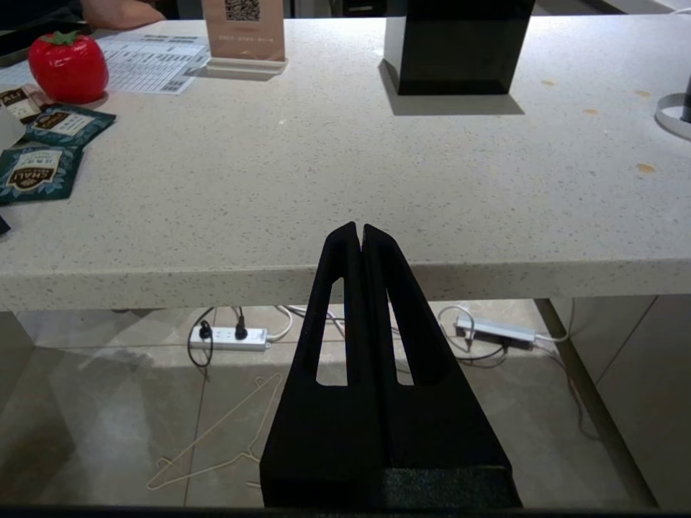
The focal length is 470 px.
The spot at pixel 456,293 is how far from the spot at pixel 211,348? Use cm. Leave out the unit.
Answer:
106.5
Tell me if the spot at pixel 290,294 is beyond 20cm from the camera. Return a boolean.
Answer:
True
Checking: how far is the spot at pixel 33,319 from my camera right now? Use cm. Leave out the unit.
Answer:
127.5
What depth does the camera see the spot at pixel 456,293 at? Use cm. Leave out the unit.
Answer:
35.7
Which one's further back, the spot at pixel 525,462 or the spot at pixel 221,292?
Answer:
spot at pixel 525,462
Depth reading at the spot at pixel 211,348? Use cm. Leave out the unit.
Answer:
128.9
